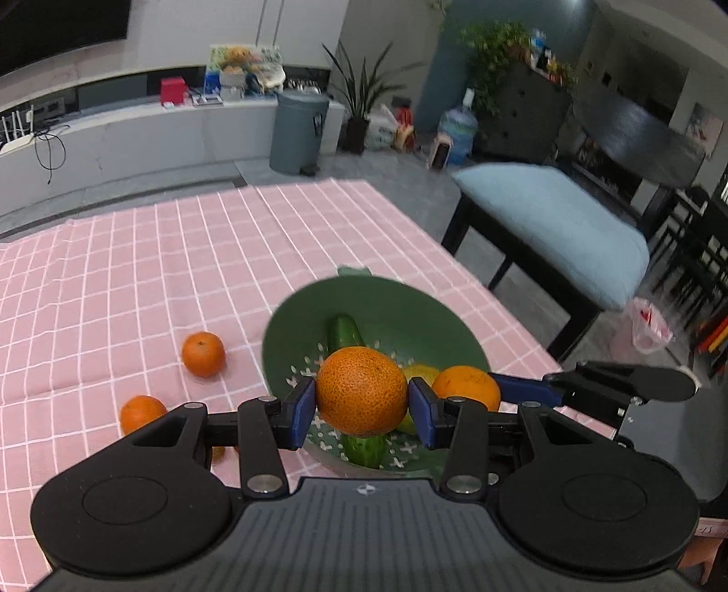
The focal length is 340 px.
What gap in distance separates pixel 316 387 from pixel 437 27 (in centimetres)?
252.2

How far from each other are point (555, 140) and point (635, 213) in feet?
9.069

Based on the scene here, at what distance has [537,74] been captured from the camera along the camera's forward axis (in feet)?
6.605

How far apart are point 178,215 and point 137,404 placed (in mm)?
353

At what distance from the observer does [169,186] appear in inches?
50.92

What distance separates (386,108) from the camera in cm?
196.7

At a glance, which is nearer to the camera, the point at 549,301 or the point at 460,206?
the point at 460,206

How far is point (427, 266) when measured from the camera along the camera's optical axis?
0.517 m

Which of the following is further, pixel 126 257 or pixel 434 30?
pixel 434 30

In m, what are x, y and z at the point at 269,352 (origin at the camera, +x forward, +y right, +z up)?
(0.258, -0.075, -0.037)

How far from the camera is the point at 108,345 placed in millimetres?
286

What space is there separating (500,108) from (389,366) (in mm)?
2741

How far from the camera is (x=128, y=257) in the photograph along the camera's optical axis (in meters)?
0.383

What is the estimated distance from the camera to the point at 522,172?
0.700 meters

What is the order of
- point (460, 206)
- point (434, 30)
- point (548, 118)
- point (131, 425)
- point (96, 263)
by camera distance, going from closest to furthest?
point (131, 425) → point (96, 263) → point (460, 206) → point (434, 30) → point (548, 118)

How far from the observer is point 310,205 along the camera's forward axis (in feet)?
1.872

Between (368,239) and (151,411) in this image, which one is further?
(368,239)

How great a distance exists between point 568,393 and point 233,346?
0.304 m

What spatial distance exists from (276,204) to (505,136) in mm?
2563

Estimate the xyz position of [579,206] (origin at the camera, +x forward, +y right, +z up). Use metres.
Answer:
(0.634, 0.487, 0.221)

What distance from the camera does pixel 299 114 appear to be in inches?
52.82

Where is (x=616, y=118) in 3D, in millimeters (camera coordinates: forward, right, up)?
(617, 677, 501)

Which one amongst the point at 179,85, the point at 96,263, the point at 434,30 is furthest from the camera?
the point at 434,30
